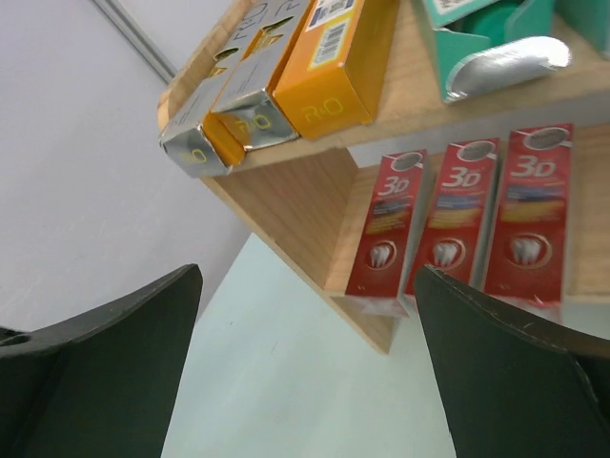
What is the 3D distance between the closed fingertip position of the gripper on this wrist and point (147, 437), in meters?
0.076

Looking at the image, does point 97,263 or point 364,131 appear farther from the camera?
point 97,263

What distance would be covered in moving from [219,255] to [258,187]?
1.982 ft

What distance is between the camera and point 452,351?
11.1 cm

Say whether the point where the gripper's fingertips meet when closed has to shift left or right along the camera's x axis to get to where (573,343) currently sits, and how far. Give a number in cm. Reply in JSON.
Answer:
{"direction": "right", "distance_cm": 5.3}

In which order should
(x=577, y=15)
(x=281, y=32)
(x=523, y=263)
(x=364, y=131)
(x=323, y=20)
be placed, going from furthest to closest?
1. (x=523, y=263)
2. (x=281, y=32)
3. (x=323, y=20)
4. (x=364, y=131)
5. (x=577, y=15)

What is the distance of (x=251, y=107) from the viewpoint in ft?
0.753

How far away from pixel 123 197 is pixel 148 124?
0.158m

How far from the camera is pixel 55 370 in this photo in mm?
66

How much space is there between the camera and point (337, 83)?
0.196m

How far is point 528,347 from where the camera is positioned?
0.237ft

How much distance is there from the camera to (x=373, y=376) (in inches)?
22.44

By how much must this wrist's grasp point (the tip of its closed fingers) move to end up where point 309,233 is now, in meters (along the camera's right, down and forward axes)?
(0.003, -0.012, 0.286)

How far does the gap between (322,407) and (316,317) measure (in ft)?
0.531

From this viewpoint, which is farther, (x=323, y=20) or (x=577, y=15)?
(x=323, y=20)

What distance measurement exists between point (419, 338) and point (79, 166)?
0.664 metres

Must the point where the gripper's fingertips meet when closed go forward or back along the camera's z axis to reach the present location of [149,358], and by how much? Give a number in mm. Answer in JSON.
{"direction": "back", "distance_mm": 46}

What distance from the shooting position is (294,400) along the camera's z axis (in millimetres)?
612

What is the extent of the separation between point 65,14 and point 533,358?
32.54 inches

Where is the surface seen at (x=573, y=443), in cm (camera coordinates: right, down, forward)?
(4.7, 3.8, 6.4)

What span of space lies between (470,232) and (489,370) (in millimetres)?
287

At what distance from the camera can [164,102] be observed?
0.284 meters

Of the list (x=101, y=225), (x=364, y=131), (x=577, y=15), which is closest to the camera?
(x=577, y=15)

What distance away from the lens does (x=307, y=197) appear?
43.4 centimetres

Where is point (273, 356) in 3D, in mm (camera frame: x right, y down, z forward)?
(-64, 237, 688)

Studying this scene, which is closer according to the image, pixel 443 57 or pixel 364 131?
pixel 443 57

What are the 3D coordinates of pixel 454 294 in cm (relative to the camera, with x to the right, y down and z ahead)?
(4.4, 1.9, 11.0)
